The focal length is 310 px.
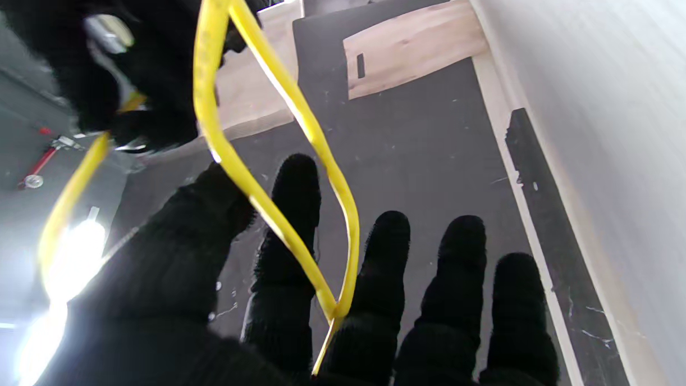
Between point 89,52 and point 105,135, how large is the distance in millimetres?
35

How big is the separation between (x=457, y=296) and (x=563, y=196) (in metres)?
0.44

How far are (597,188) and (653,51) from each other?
17.4 centimetres

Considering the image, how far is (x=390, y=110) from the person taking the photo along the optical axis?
2.184 feet

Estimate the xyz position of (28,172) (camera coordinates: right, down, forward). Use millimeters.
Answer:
(-1727, -110, 1614)

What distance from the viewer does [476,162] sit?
0.55m

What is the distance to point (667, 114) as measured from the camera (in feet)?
0.74

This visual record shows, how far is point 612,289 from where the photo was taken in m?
0.38

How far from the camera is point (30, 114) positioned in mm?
1615

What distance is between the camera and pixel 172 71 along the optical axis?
123 millimetres

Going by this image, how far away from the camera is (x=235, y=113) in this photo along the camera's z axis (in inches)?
30.69

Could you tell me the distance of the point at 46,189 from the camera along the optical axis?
5.515 ft

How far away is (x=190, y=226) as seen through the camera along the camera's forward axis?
0.231ft

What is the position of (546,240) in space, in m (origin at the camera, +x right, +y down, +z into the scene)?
(0.302, 0.071, 0.460)

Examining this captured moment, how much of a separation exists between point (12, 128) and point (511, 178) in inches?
91.11

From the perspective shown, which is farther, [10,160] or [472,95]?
[10,160]

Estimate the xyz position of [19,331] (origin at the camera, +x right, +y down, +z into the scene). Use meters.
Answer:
(-1.585, 0.680, 1.422)

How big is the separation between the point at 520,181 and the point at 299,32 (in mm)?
699

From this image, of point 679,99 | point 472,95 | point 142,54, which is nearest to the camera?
point 142,54

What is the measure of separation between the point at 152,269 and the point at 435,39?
76.8cm

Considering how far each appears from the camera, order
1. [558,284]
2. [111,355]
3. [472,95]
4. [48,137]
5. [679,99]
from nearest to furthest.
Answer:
[111,355], [679,99], [558,284], [472,95], [48,137]

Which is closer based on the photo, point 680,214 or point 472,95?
point 680,214

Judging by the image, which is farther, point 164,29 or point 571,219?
point 571,219
